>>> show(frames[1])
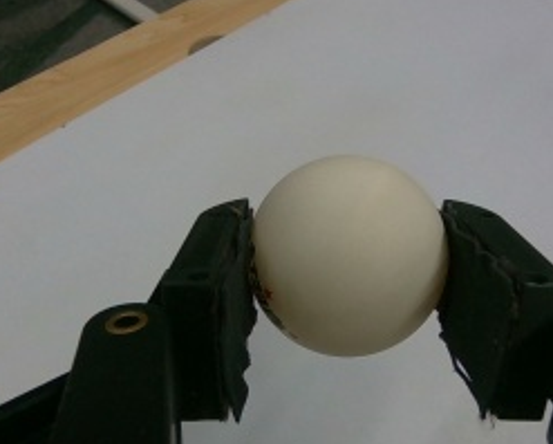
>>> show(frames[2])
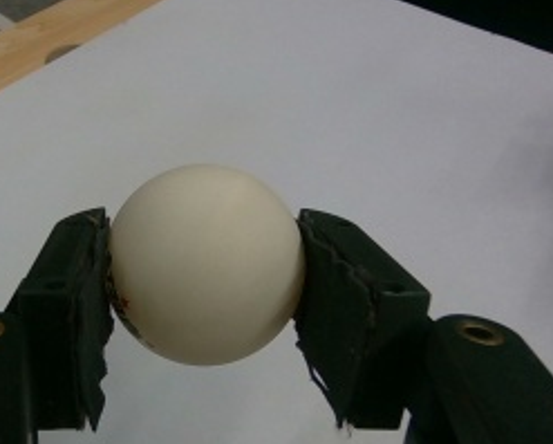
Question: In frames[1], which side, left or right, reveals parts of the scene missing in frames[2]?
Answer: left

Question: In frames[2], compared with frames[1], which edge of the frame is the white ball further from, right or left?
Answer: right

